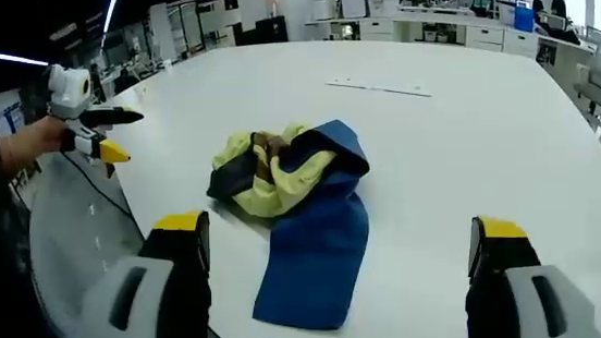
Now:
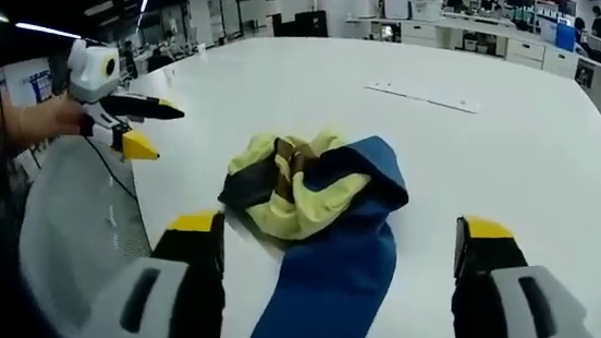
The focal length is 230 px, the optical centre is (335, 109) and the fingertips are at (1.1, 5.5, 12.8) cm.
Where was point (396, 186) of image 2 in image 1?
[358, 158]
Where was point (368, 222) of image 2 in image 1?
[338, 190]
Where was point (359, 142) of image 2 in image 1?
[322, 125]
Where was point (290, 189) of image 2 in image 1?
[269, 171]
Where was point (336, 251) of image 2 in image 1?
[315, 218]
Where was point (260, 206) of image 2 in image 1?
[245, 192]
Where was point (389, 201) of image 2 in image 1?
[353, 170]
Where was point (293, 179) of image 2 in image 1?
[270, 163]
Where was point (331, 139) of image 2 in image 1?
[298, 128]
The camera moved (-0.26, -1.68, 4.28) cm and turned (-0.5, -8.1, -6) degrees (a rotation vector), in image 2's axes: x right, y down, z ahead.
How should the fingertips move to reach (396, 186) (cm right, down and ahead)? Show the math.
Same point in image 1: (358, 158)
Lens distortion: too large to triangulate
Depth: about 20.1 cm
Right of the camera: about 5.7 cm
Down from the camera: about 7.2 cm
Offset = (right, down, depth) - fingertips = (5.7, 7.2, 20.1) - (1.1, 5.5, 12.8) = (4.6, 1.7, 7.3) cm
Between the fingers? no
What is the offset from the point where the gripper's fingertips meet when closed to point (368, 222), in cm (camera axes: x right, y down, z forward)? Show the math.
Same point in image 1: (338, 190)
Lens distortion: too large to triangulate
Depth: about 18.9 cm
Right of the camera: about 3.0 cm
Down from the camera: about 10.2 cm
Offset = (right, down, depth) - fingertips = (3.0, 10.2, 18.9) - (1.1, 5.5, 12.8) = (1.9, 4.7, 6.1) cm
Between the fingers? no
